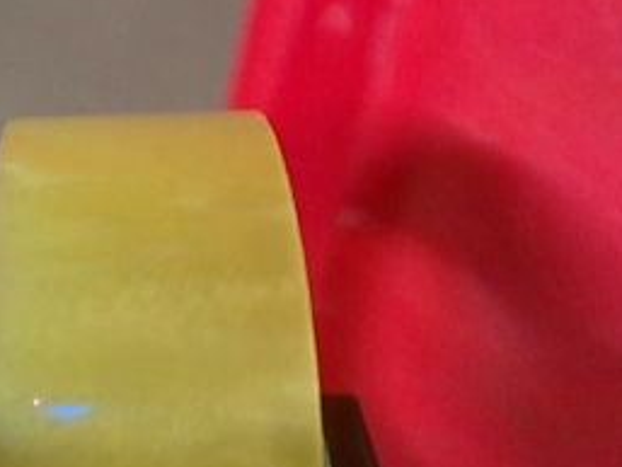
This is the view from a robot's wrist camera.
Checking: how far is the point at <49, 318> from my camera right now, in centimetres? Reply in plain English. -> Along the camera's viewing axis, the point at <49, 318> is 13.4 cm out.
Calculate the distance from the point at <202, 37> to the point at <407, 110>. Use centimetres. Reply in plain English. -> Straight-line distance, the point at <202, 37> to the point at <407, 110>: 8.5 cm.
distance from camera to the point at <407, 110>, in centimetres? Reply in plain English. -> Looking through the camera, the point at <407, 110> is about 24.3 cm away.
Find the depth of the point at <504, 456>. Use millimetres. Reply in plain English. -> The distance between the lens and the point at <504, 456> is 245 mm.
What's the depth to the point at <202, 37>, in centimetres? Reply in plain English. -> The depth of the point at <202, 37> is 29.5 cm.
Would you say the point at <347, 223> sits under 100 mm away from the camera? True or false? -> false
